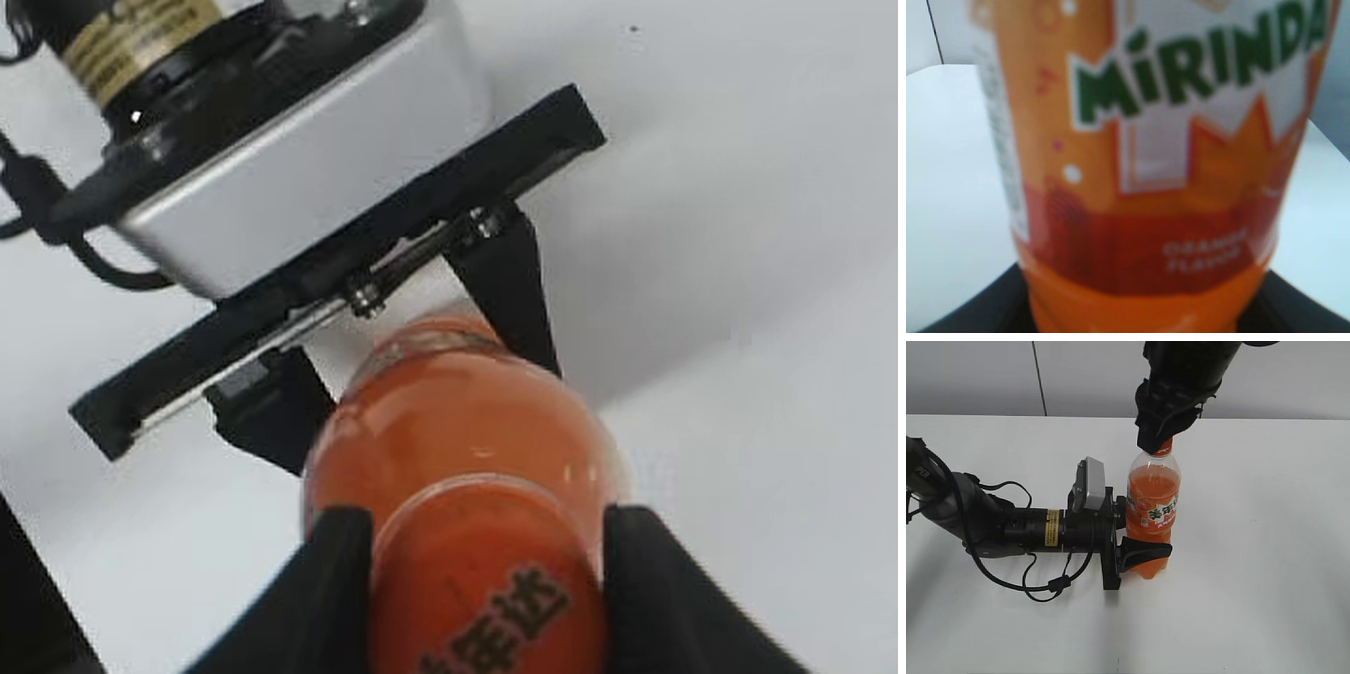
How far off are the gripper fingertips from the cap seen at (488,638) (cm)?
Something like 1.4cm.
